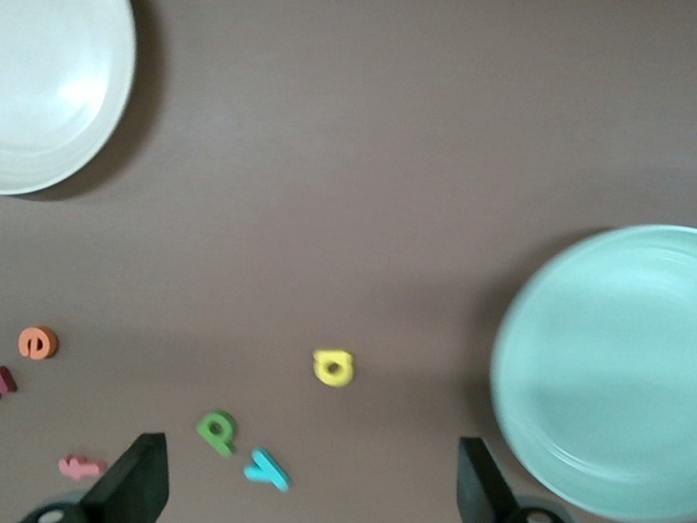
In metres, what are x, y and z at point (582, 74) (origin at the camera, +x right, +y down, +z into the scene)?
(0.154, -0.123, 0.326)

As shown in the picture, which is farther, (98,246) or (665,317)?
(98,246)

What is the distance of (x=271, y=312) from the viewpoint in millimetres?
365

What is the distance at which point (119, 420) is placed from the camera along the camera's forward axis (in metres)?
0.387

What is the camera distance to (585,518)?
359 mm

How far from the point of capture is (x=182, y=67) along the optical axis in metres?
0.352

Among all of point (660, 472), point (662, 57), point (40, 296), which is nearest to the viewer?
point (662, 57)

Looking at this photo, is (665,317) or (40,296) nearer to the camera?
(665,317)

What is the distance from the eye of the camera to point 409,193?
0.346 m

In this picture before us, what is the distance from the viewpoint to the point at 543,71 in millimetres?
329

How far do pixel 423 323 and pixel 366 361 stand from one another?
0.162ft

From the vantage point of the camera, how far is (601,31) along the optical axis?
32.2 cm

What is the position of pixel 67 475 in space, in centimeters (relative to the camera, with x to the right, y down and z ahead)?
(-22.6, 17.3, 39.6)

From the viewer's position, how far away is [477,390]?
356 millimetres

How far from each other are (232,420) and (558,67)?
340 millimetres

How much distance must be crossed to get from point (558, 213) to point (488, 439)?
16.9 cm

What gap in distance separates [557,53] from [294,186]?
0.643 ft

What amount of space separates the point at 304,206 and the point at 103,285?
0.166 meters

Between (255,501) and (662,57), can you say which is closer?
(662,57)

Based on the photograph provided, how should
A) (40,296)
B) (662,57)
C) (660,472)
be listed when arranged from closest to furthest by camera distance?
(662,57)
(660,472)
(40,296)

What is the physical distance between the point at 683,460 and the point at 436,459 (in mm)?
170

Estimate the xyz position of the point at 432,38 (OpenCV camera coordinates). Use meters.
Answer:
(0.056, -0.149, 0.333)

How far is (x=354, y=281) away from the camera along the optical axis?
357mm
